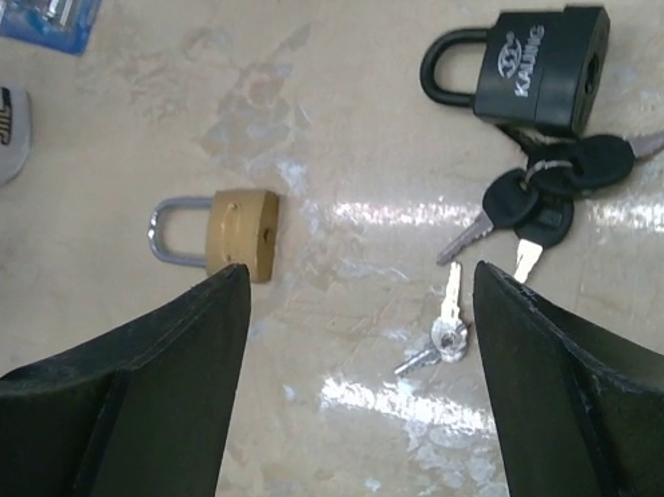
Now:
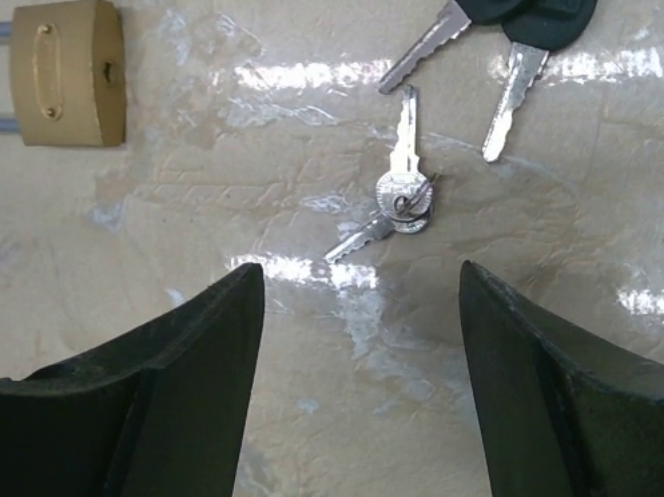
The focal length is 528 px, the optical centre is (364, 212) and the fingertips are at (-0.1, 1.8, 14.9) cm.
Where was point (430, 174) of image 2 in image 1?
[467, 321]
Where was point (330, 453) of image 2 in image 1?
out of view
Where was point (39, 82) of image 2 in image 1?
[224, 238]
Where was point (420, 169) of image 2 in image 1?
[460, 317]
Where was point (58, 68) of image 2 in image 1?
[237, 230]
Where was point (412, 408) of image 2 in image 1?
[447, 493]
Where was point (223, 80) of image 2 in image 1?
[338, 246]
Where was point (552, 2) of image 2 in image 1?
[544, 218]
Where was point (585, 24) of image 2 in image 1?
[565, 233]
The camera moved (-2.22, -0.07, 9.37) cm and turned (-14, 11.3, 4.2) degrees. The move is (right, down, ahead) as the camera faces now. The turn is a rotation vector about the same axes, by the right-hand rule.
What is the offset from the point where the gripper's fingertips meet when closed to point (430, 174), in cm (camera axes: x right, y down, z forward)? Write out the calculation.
Same point in image 1: (467, 321)
Lens distortion: small
Corrected for the turn = (467, 321) rotated by (14, -11.3, -4.2) degrees = (363, 186)
Disparity in x = 363 - 430 = -67 px
Pixels from centre = 363 - 364 = -1 px
Depth = (focal length * move right - pixels from centre * move ahead) / disparity = (528 * (-2.22) - (-1) * 9.37) / (-67) = (-1172.16 - (-9.37)) / (-67) = -1162.79 / (-67) = 17.4 cm
Right of the camera = (x - centre x) * depth / focal length = (430 - 364) * 17.4 / 528 = 2.2 cm
Down from the camera = (y - centre y) * depth / focal length = (174 - 212) * 17.4 / 528 = -1.3 cm
From the fingertips = (right, down, depth) - fingertips = (2.2, -1.3, 17.4) - (-0.1, 1.8, 14.9) = (2.3, -3.1, 2.5) cm
Between the fingers? no
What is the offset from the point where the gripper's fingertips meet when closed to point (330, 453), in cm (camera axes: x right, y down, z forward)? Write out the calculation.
Same point in image 1: out of view, so can't triangulate
Depth: about 20.0 cm
Right of the camera = (x - centre x) * depth / focal length = (330 - 364) * 20.0 / 528 = -1.3 cm
Down from the camera = (y - centre y) * depth / focal length = (453 - 212) * 20.0 / 528 = 9.1 cm
From the fingertips = (right, down, depth) - fingertips = (-1.3, 9.1, 20.0) - (-0.1, 1.8, 14.9) = (-1.2, 7.3, 5.1) cm
Between the fingers? no
